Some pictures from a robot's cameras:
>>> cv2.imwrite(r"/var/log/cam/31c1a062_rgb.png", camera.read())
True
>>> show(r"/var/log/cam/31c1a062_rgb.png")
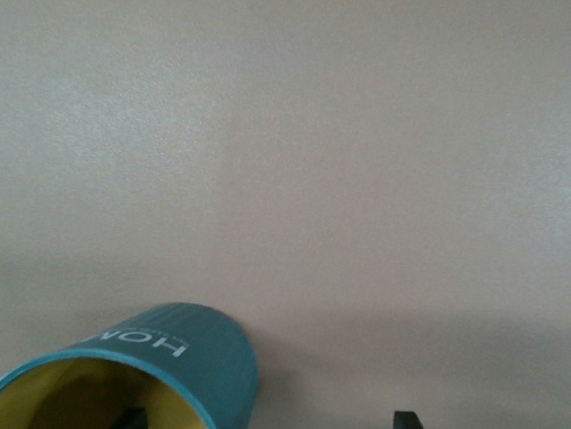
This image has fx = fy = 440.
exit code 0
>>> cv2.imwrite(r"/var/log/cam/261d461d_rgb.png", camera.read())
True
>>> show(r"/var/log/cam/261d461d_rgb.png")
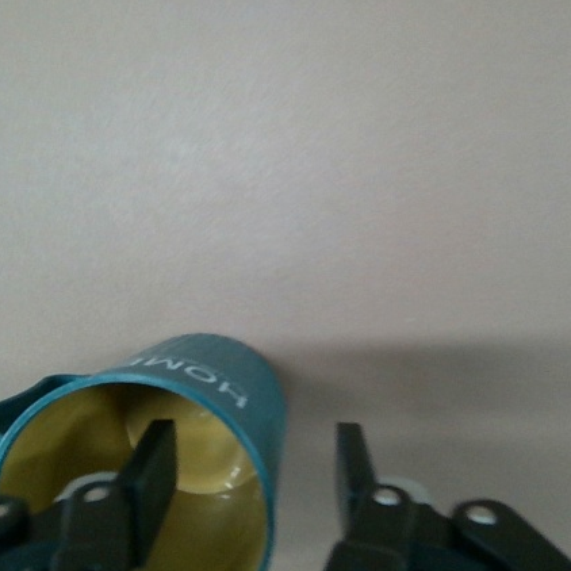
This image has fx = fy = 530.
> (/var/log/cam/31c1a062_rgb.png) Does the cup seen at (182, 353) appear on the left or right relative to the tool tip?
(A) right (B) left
(B)
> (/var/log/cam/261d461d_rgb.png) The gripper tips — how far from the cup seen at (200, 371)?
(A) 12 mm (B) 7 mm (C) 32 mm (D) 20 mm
(C)
